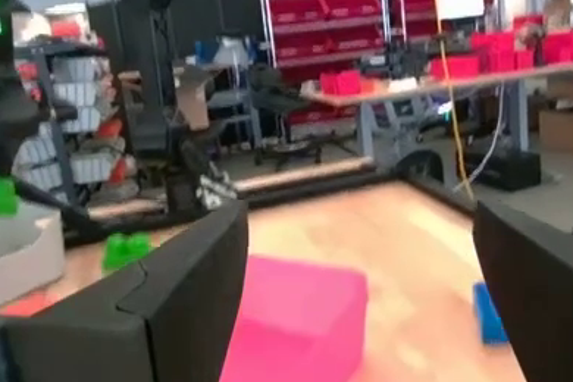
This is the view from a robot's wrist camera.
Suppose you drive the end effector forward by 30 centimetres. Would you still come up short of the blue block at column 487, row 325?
No
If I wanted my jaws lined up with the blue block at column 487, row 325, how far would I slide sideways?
12.9 centimetres to the right
